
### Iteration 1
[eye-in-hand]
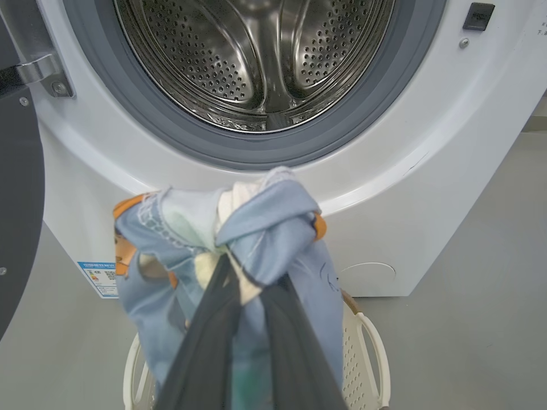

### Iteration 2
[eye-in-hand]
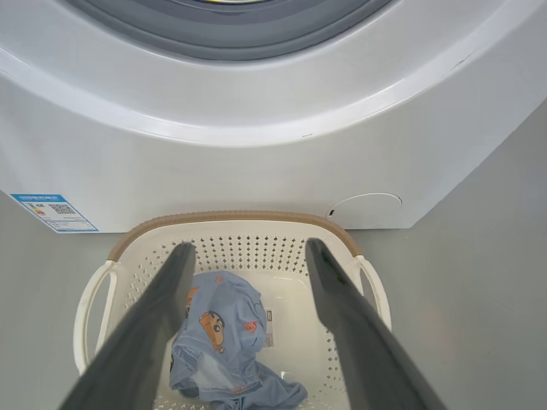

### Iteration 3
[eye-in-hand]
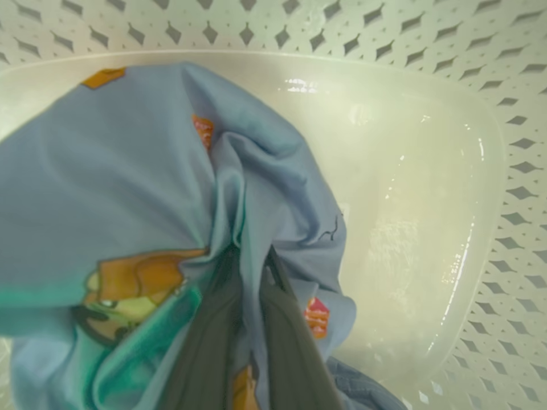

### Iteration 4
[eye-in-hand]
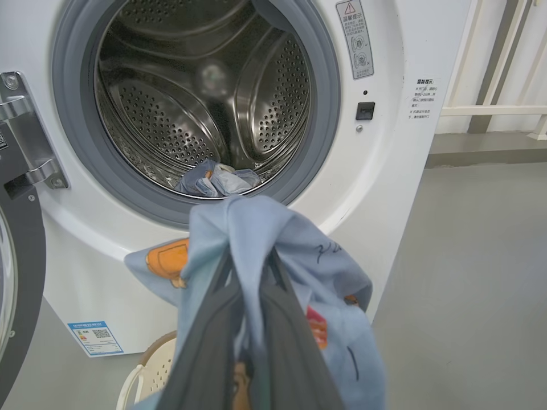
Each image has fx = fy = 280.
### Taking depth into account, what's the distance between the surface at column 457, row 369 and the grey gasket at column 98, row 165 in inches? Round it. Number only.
27

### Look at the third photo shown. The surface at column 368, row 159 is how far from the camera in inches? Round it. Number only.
6

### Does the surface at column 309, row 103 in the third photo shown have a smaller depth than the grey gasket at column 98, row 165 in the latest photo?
yes

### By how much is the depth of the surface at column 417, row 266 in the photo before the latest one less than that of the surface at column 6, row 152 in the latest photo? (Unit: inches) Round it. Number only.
3

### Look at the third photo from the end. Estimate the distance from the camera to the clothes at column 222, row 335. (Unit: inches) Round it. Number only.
13

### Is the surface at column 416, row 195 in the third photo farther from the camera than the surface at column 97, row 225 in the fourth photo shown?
no

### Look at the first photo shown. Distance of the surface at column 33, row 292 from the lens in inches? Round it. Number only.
20

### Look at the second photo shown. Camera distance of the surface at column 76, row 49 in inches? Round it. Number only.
8

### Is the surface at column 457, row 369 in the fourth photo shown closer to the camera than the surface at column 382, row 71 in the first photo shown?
no

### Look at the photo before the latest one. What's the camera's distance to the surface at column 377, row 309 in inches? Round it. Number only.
7

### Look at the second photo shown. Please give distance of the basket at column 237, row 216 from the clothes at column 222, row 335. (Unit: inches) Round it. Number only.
6

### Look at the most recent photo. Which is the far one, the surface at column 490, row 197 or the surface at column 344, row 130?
surface at column 490, row 197

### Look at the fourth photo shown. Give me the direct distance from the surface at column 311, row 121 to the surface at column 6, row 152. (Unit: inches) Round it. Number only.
13

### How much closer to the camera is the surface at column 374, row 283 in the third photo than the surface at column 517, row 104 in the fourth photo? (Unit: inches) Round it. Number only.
45

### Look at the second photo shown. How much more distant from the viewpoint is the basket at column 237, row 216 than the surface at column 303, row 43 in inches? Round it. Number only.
5

